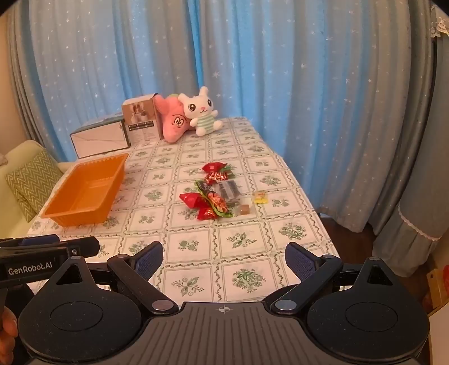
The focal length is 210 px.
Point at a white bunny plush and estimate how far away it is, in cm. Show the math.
Pixel: (198, 108)
Edges: (186, 117), (213, 105)
Size in the image = sqrt((213 - 186)**2 + (117 - 105)**2) = 30 px
Actual size ~ 11.0 cm
Depth = focal length * actual size / size in the image = 210 * 11.0 / 30 = 77.0 cm
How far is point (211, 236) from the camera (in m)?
0.402
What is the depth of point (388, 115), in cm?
76.4
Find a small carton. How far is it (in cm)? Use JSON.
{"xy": [142, 121], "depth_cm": 75.6}
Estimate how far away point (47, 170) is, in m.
1.077
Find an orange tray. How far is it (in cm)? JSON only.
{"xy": [84, 198], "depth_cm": 54.4}
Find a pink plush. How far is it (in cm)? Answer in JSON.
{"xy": [175, 122], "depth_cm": 77.3}
